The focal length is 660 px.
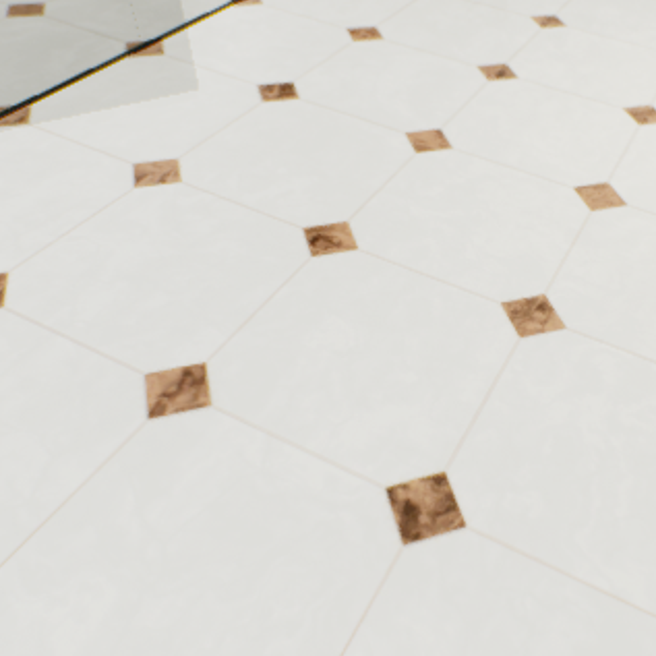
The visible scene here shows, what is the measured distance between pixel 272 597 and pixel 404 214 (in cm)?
141

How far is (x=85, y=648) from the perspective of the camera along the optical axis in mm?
1464

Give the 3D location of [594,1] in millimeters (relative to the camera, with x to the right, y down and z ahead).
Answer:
(1623, -1990, 3772)

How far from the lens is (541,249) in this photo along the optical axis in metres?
2.23

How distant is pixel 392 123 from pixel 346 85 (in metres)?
0.38

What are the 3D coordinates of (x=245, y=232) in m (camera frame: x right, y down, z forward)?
(-0.26, -0.33, 2.37)

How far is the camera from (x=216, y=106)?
297 cm

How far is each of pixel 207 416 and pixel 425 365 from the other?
1.98ft

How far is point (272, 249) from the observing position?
7.54ft

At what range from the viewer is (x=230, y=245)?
7.63 feet

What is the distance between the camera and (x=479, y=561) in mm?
1490

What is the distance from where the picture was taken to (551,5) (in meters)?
3.73

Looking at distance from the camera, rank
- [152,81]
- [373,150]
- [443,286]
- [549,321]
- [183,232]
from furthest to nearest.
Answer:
[152,81]
[373,150]
[183,232]
[443,286]
[549,321]

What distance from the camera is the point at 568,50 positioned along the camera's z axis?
3.31 m

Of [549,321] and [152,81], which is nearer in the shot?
[549,321]

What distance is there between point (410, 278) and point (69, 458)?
3.55ft

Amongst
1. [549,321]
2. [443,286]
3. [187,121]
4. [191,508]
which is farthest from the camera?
[187,121]

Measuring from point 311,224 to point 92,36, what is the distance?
1824mm

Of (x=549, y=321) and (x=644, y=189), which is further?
(x=644, y=189)

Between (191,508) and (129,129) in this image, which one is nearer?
(191,508)

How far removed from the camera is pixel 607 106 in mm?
2900

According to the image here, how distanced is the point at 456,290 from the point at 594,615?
1.07 metres

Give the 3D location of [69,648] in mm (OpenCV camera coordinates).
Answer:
(-499, 645, 1467)
